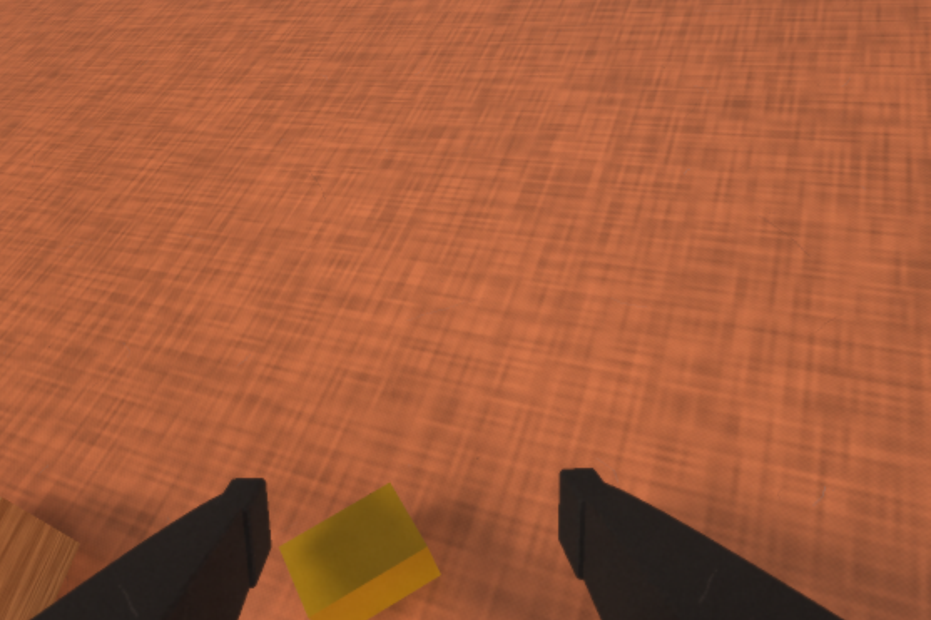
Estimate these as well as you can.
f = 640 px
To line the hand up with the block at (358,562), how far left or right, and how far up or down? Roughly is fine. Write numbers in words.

fourteen millimetres left, sixteen millimetres down

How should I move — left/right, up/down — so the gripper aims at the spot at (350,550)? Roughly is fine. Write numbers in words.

sixteen millimetres left, fourteen millimetres down

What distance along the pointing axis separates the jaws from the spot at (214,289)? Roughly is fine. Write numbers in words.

one hundred twenty-two millimetres

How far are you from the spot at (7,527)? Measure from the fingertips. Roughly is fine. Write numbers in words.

one hundred seventeen millimetres

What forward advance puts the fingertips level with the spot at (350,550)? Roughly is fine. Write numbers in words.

six millimetres

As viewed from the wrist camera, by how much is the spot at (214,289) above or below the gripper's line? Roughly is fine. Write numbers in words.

thirty-nine millimetres up

